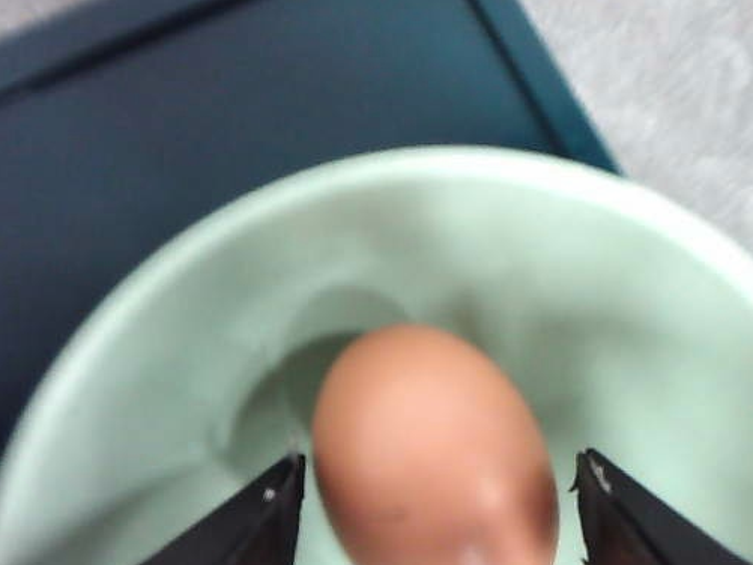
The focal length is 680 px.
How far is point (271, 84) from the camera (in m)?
0.170
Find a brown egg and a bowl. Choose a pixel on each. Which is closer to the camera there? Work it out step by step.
Brown egg: at (433, 468), depth ≈ 10.9 cm
Bowl: at (654, 347), depth ≈ 13.9 cm
Comparison: 10.9 < 13.9
Closer to the camera: brown egg
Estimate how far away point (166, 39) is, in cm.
16.8
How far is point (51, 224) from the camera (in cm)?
15.7
